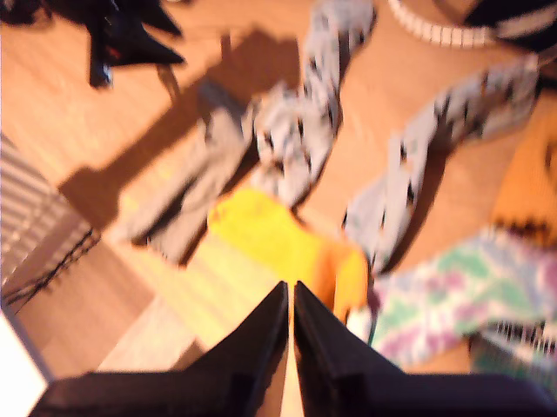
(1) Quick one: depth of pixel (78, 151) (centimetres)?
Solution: 53.7 centimetres
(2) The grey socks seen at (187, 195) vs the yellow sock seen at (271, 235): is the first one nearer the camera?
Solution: no
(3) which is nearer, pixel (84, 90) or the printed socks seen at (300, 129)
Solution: the printed socks seen at (300, 129)
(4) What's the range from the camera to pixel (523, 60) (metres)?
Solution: 0.412 metres
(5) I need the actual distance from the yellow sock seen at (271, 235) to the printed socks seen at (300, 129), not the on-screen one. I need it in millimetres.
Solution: 125 millimetres
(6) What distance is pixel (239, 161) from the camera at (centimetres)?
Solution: 43.8 centimetres
